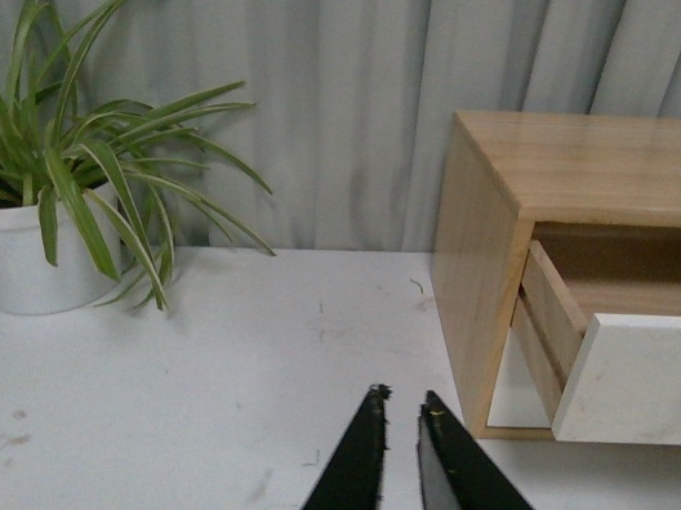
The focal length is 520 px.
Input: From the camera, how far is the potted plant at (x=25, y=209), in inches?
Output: It's about 18.7 in away.
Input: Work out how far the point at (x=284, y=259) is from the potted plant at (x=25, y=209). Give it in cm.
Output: The distance is about 30.4 cm.
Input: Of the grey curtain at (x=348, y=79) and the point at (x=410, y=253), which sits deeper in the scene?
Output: The point at (x=410, y=253) sits farther back.
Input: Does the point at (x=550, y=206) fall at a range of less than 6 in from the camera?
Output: Nope
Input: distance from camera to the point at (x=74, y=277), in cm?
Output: Estimated at 53.8 cm.
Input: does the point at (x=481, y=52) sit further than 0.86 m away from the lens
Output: Nope
